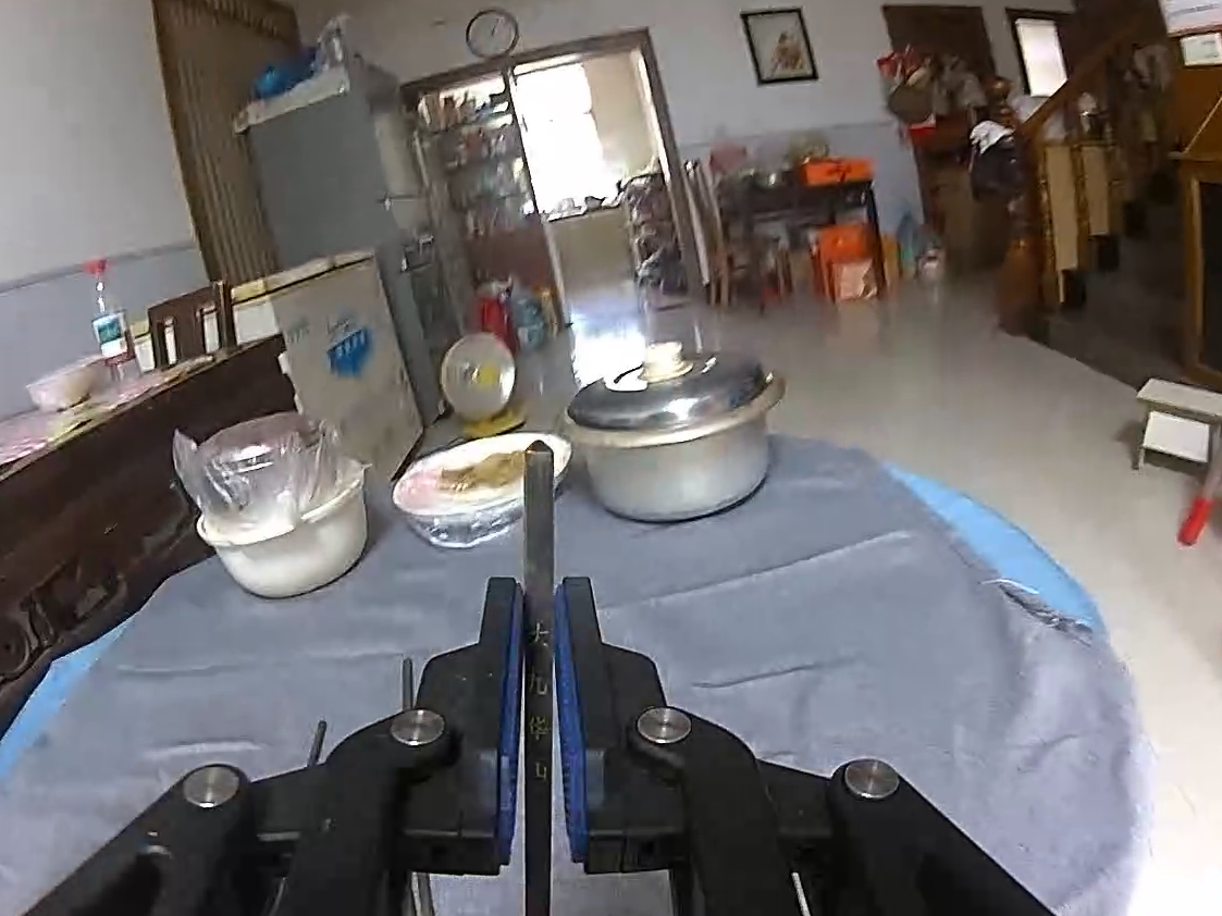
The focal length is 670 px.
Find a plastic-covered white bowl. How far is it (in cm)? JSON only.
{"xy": [303, 558], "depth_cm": 60.2}
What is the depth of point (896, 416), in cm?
211.3
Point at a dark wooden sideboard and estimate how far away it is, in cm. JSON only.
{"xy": [79, 529], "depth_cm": 60.6}
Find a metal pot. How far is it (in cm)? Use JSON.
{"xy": [671, 435], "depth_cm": 55.3}
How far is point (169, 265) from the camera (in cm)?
227.4
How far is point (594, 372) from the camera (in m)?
3.584
